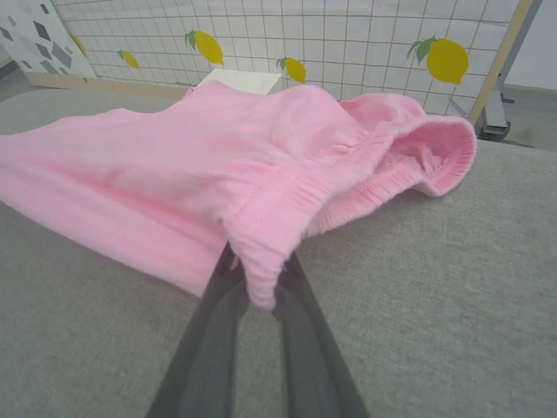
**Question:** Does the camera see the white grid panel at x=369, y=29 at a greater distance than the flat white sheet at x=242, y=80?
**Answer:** No

